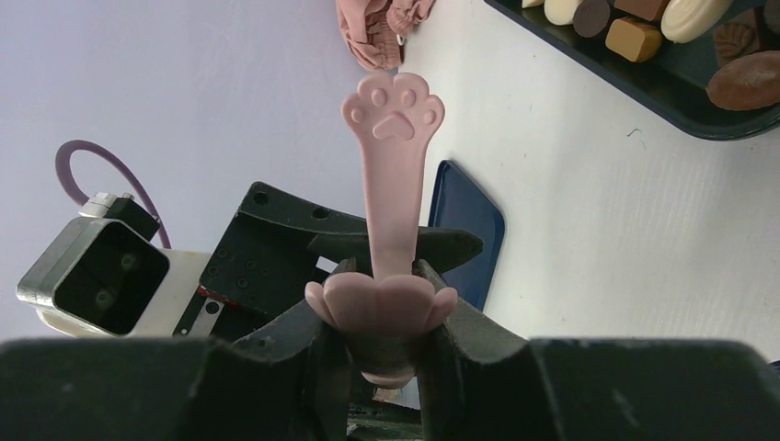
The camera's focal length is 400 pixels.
is the tray at (664,82) on the gripper's right side
(yes/no) -> Yes
Guess how far the tray at (664,82) is from the lens. I need it in centimetres. A rough figure will do. -> 23
